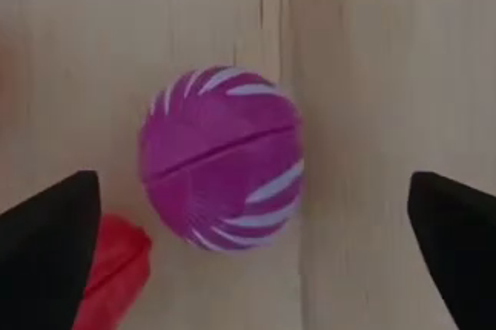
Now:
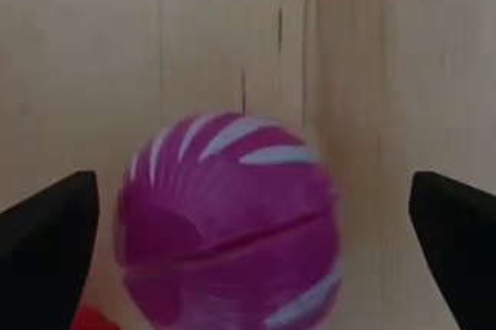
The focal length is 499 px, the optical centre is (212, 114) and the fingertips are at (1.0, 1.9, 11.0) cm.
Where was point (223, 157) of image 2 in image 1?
[214, 92]
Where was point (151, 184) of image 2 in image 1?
[165, 114]
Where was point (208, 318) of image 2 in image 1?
[203, 204]
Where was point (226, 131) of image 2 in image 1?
[217, 75]
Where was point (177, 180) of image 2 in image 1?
[183, 109]
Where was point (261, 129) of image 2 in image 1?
[243, 74]
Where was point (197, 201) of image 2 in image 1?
[196, 122]
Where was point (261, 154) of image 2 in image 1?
[241, 88]
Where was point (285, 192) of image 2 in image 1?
[257, 113]
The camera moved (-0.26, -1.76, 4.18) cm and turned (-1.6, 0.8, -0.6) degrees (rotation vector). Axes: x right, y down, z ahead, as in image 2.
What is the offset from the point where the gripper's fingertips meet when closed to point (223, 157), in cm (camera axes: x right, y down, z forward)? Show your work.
Same point in image 1: (214, 92)
Lens distortion: small
Corrected for the turn = (214, 92) rotated by (1.6, -0.8, 0.6) degrees = (207, 78)
Parallax in y = 78 − 157 = -79 px
Pixels from centre = 78 − 114 = -36 px
Depth = (focal length × move down − pixels from centre × move ahead) ÷ parallax = (499 × (-1.76) − (-36) × 4.18) ÷ (-79) = (-878.24 − (-150.48)) ÷ (-79) = -727.76 ÷ (-79) = 9.2 cm
Right of the camera = (x − centre x) × depth ÷ focal length = (223 − 212) × 9.2 ÷ 499 = 0.2 cm
Down from the camera = (y − centre y) × depth ÷ focal length = (157 − 114) × 9.2 ÷ 499 = 0.8 cm
From the fingertips = (right, down, depth) − fingertips = (0.2, 0.8, 9.2) − (1.0, 1.9, 11.0) = (-0.8, -1.1, -1.8) cm
Between the fingers? maybe
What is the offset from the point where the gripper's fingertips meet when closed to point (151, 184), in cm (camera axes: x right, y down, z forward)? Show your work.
Same point in image 1: (165, 114)
Lens distortion: small
Corrected for the turn = (165, 114) rotated by (1.6, -0.8, 0.6) degrees = (158, 100)
Parallax in y = 100 − 184 = -84 px
Pixels from centre = 100 − 114 = -14 px
Depth = (focal length × move down − pixels from centre × move ahead) ÷ parallax = (499 × (-1.76) − (-14) × 4.18) ÷ (-84) = (-878.24 − (-58.52)) ÷ (-84) = -819.72 ÷ (-84) = 9.8 cm
Right of the camera = (x − centre x) × depth ÷ focal length = (151 − 212) × 9.8 ÷ 499 = -1.2 cm
Down from the camera = (y − centre y) × depth ÷ focal length = (184 − 114) × 9.8 ÷ 499 = 1.4 cm
From the fingertips = (right, down, depth) − fingertips = (-1.2, 1.4, 9.8) − (1.0, 1.9, 11.0) = (-2.2, -0.5, -1.2) cm
Between the fingers? maybe
